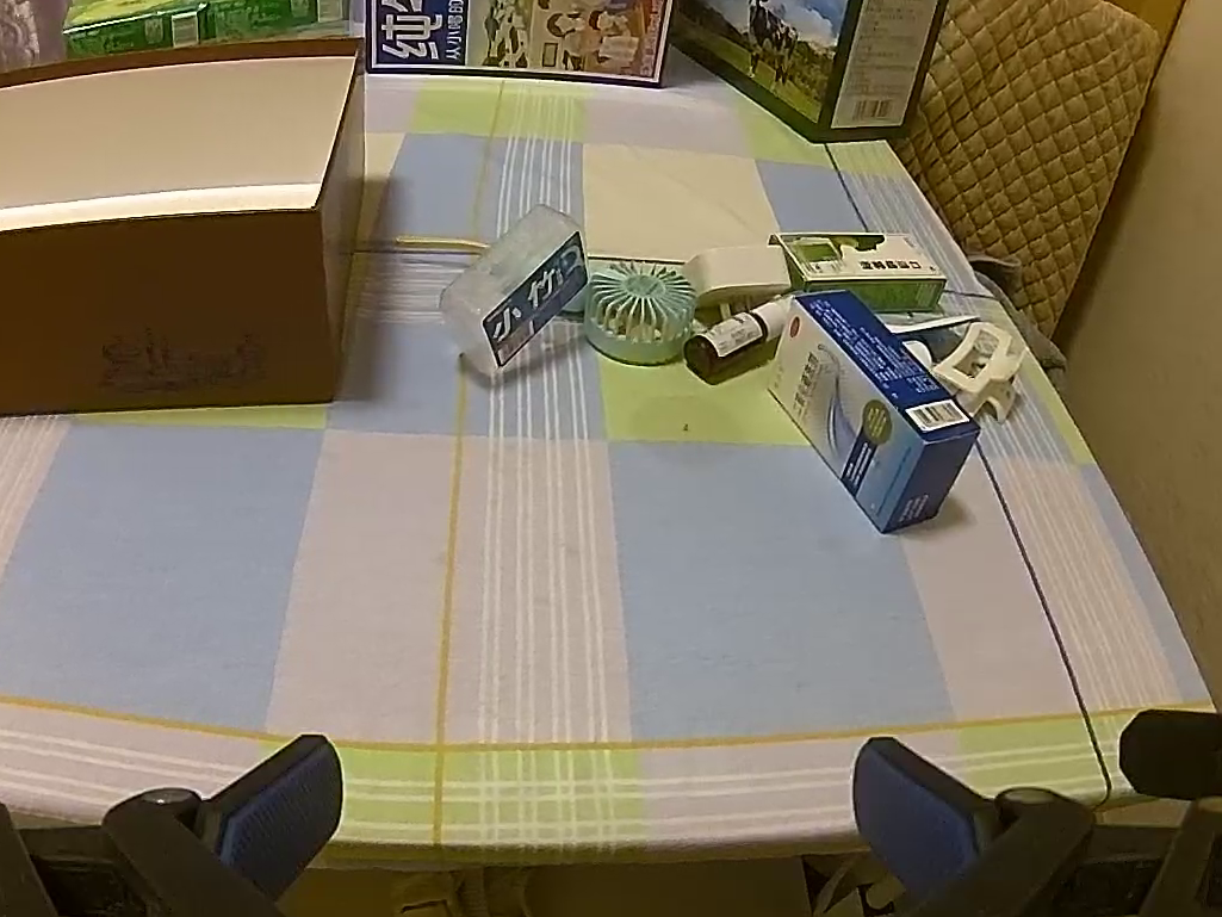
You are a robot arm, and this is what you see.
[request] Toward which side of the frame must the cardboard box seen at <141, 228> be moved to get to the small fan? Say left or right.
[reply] right
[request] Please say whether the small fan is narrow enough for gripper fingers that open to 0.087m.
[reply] yes
